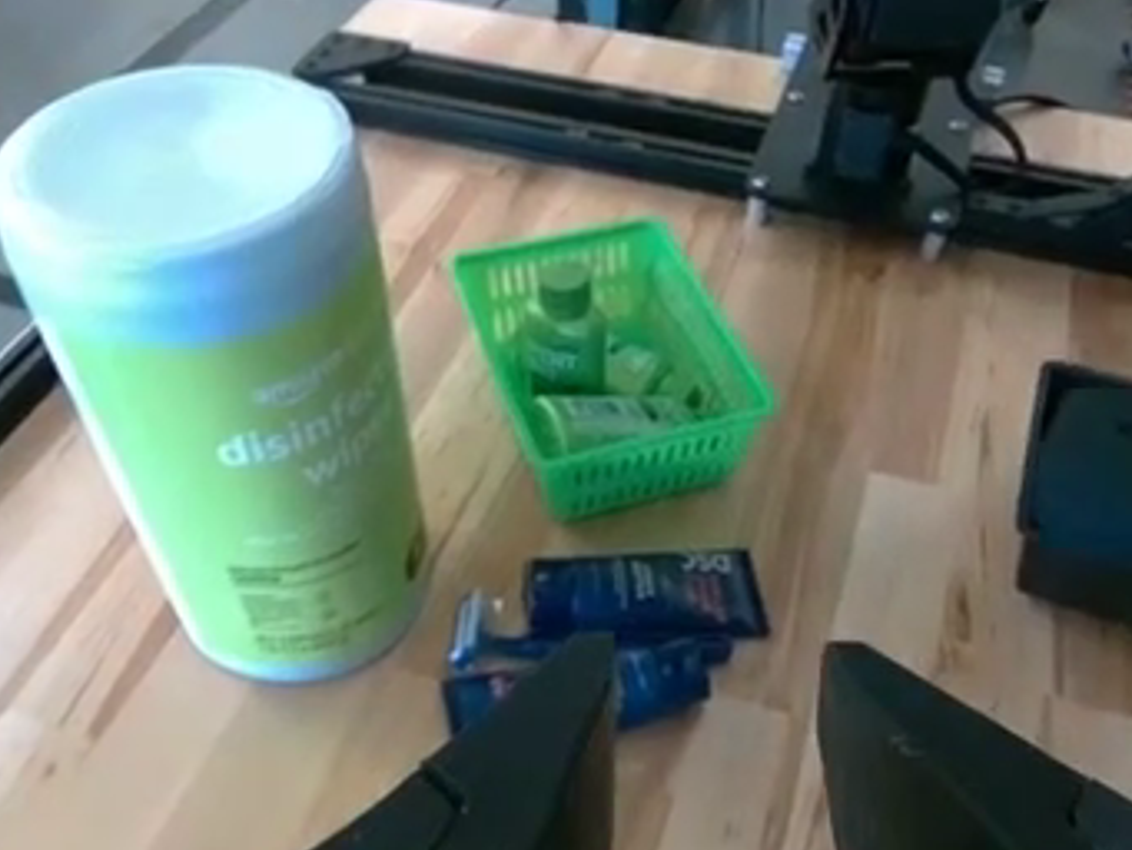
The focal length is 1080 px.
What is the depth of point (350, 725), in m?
0.429
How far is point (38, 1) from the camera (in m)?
2.728
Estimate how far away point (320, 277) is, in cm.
31.1
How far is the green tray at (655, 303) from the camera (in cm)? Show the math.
Physical size ~ 11.1 cm
Opposite edges: (506, 402), (722, 315)
Size in the image = sqrt((722 - 506)**2 + (402 - 315)**2) = 233 px
Distance from the camera = focal length * physical size / size in the image = 1080 * 11.1 / 233 = 51.5 cm
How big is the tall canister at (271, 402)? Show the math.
Physical size ~ 22.5 cm
Opposite edges: (127, 77), (382, 650)
Size in the image = sqrt((382 - 127)**2 + (650 - 77)**2) = 627 px
